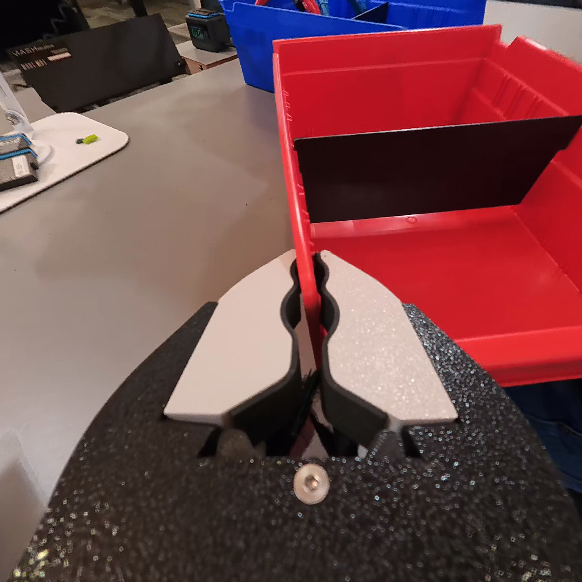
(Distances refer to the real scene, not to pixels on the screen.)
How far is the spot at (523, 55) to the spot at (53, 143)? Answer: They're about 51.7 cm apart.
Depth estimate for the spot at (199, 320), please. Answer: 9.0 cm.
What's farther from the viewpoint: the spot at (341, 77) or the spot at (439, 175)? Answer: The spot at (341, 77) is deeper.
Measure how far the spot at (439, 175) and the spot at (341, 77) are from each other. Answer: My estimate is 14.7 cm.
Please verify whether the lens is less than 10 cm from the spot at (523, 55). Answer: no
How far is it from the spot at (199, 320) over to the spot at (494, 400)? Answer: Around 7.8 cm, point to point.
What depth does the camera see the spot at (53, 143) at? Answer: Estimated at 38.9 cm.
